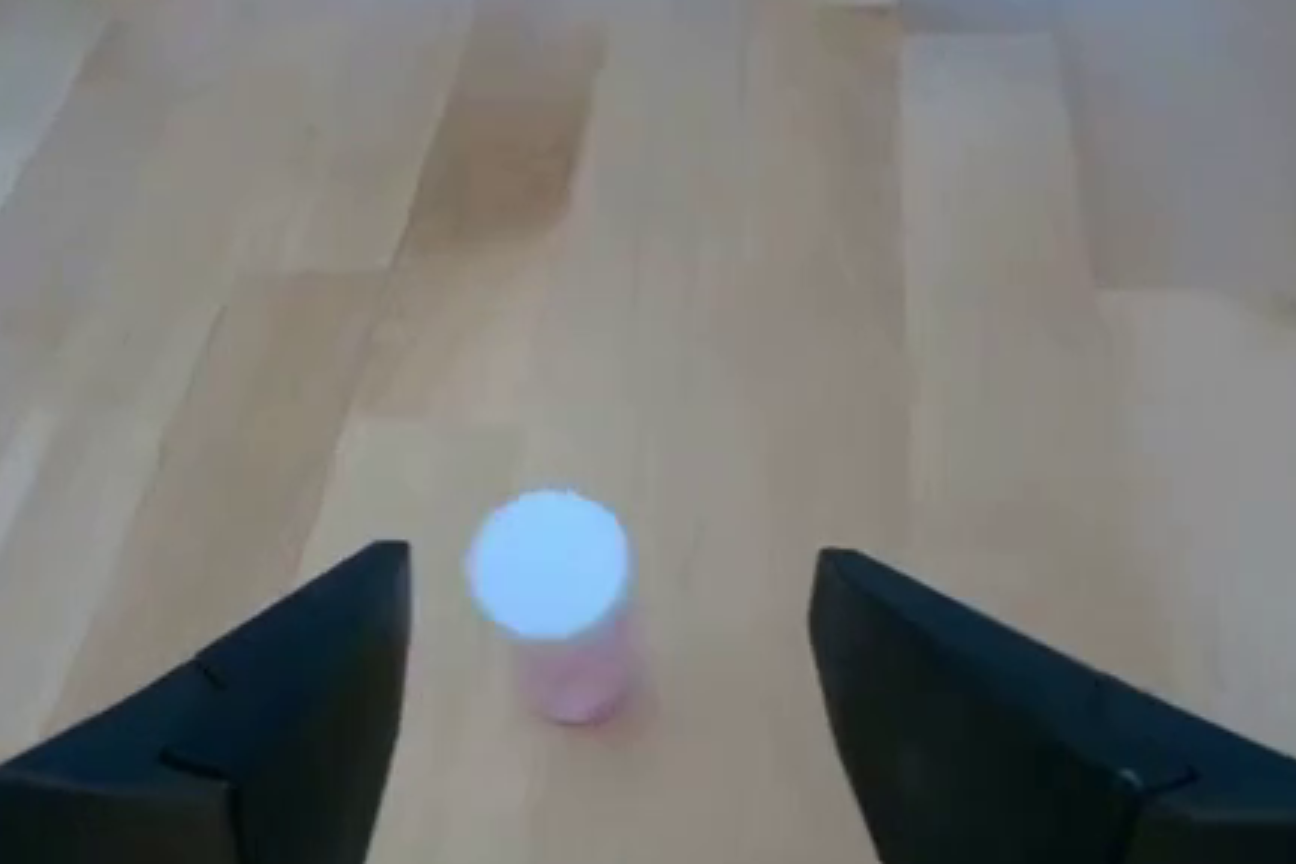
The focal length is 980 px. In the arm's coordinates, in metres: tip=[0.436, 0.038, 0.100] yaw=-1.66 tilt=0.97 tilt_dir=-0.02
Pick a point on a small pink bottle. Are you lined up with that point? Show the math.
Small pink bottle: at (550, 562)
Going straight down, the gripper lands at: (639, 824)
Offset right in the picture ≈ -0.011 m
Offset up in the picture ≈ 0.027 m
Picture right, in the arm's axes = (cos(yaw), sin(yaw)) = (cos(-1.66), sin(-1.66)) = (-0.089, -0.996)
Picture up, in the arm's axes = (-sin(yaw), cos(yaw)) = (0.996, -0.089)
Move = offset right * picture right + offset up * picture up = -0.011 * (-0.089, -0.996) + 0.027 * (0.996, -0.089) = (0.028, 0.009) m
New position = tip + move = (0.436, 0.038) + (0.028, 0.009) = (0.464, 0.047) m
Length of the move = sqrt(0.028^2 + 0.009^2) = 0.029 m
Lined up (within 0.02 m)? 0.029 >= 0.02, so no
